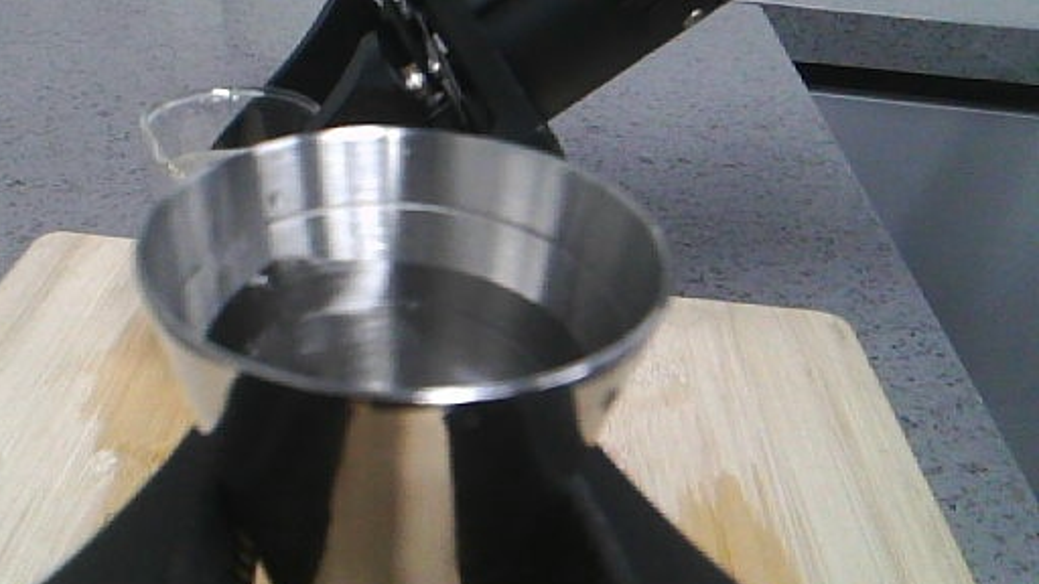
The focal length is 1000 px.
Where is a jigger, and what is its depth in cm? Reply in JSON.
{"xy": [404, 317], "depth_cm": 11.3}
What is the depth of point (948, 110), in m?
0.696
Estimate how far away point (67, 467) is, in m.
0.259
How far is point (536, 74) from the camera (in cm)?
24.6
